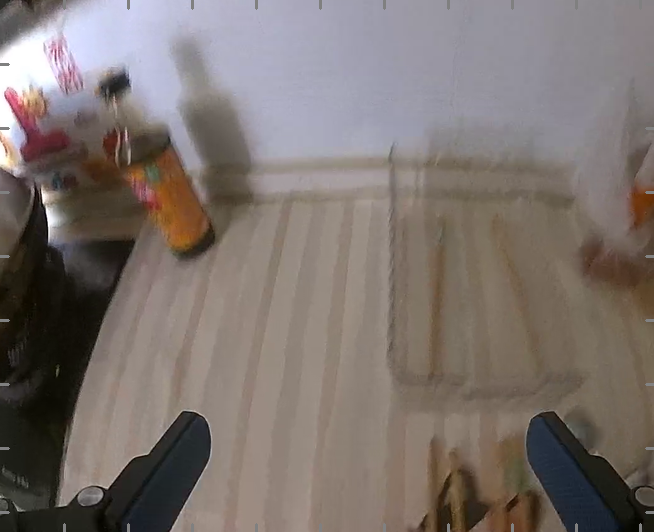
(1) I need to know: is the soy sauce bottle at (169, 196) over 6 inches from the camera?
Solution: Yes
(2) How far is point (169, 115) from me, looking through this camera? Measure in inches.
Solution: It's roughly 16.6 inches from the lens.
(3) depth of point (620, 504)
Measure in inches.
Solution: That's 2.0 inches.
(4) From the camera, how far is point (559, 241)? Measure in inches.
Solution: Looks like 15.7 inches.
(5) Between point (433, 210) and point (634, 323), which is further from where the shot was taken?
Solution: My answer is point (433, 210).
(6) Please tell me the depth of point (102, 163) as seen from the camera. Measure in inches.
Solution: Roughly 19.2 inches from the viewpoint.
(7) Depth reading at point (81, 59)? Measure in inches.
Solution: That's 13.7 inches.
